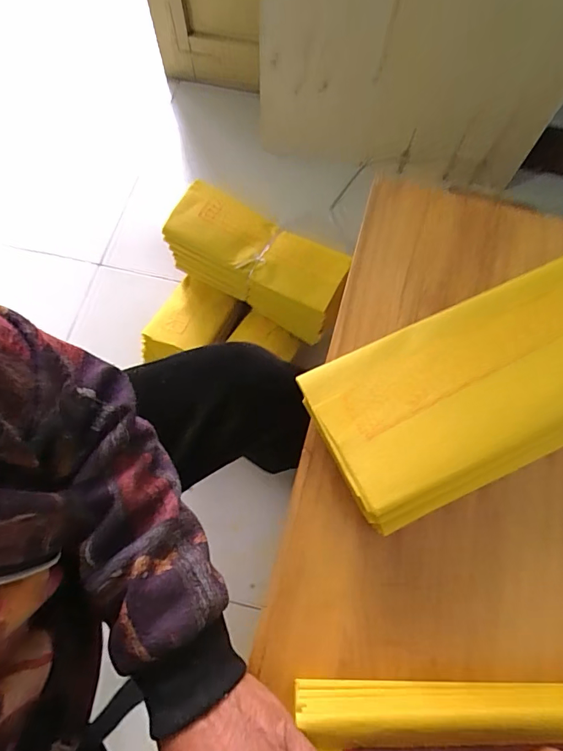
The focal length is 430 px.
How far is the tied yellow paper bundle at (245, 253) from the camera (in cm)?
76.6
